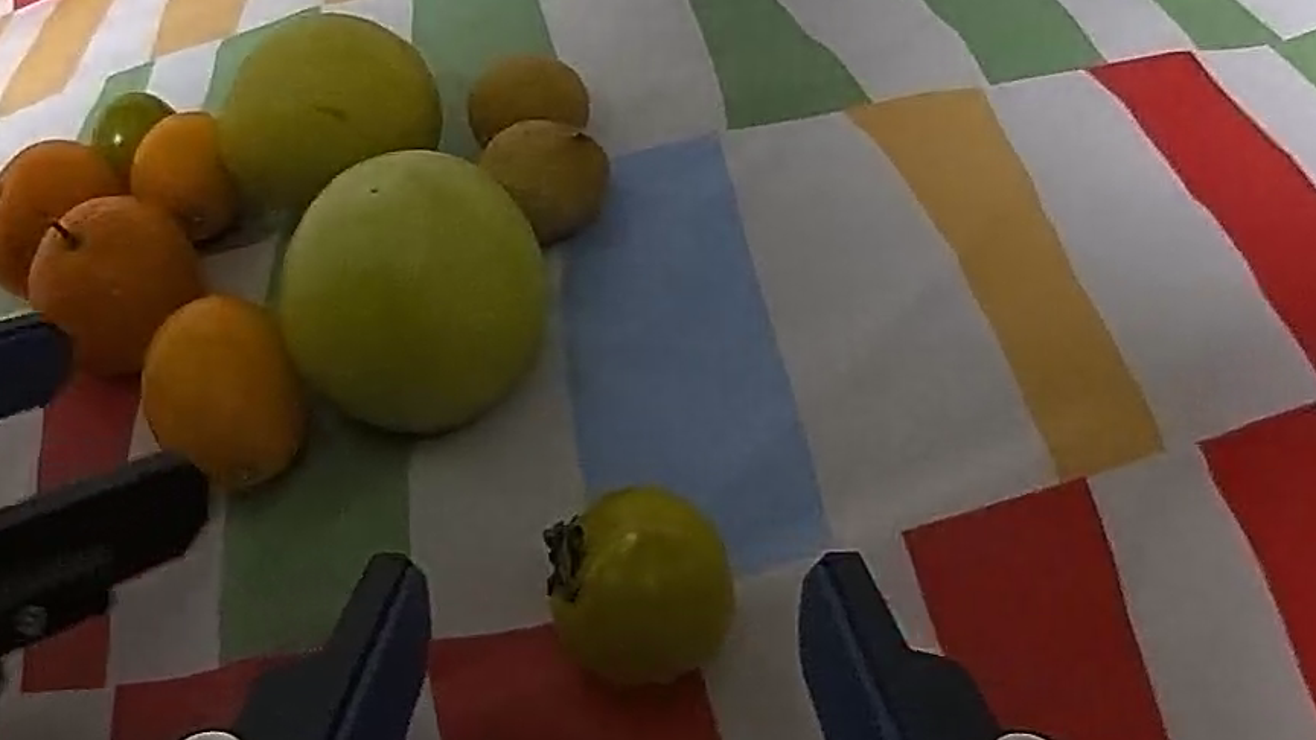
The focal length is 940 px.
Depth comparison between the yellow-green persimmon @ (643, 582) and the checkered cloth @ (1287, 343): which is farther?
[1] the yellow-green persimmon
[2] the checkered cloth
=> 2
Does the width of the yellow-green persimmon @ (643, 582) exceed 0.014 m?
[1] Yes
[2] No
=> 1
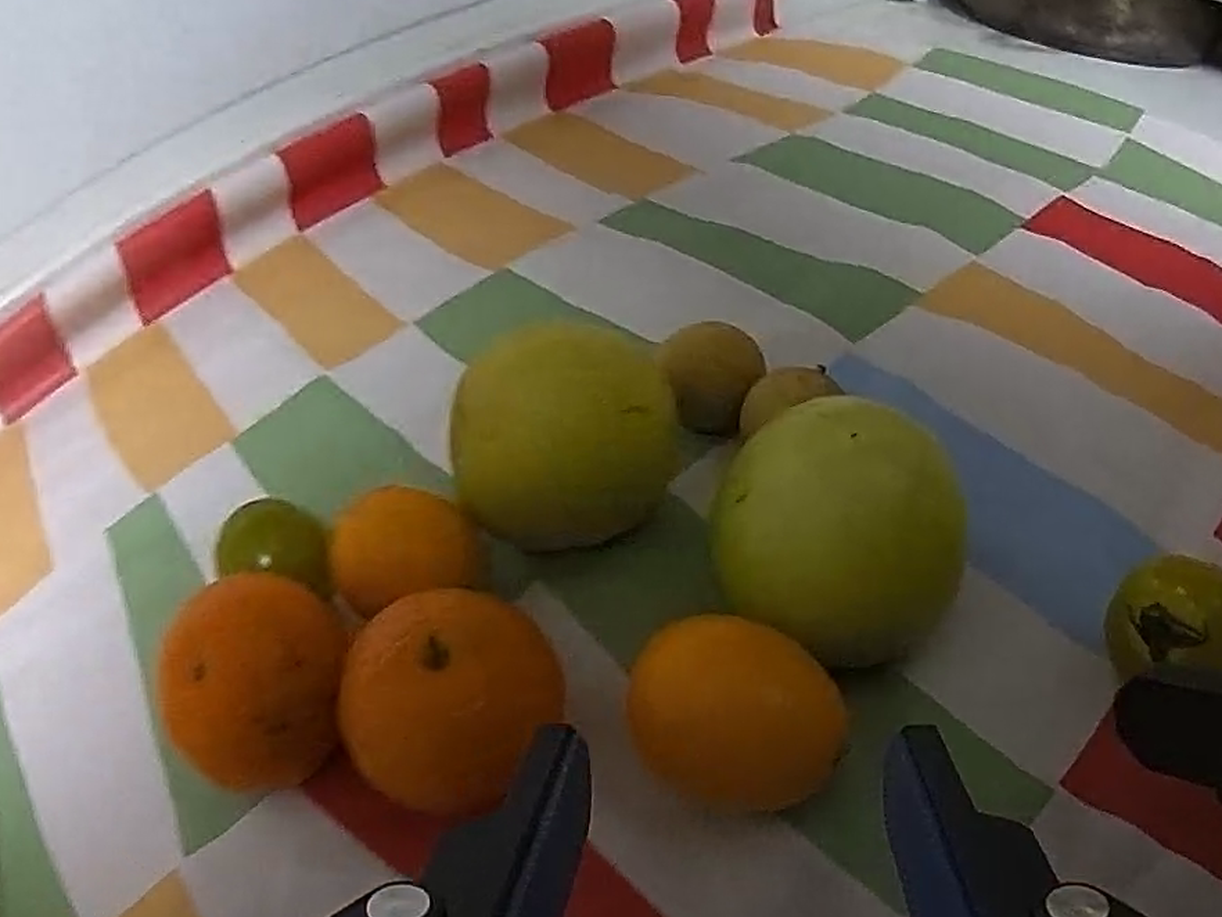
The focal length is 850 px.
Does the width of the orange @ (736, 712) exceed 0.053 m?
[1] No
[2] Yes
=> 1
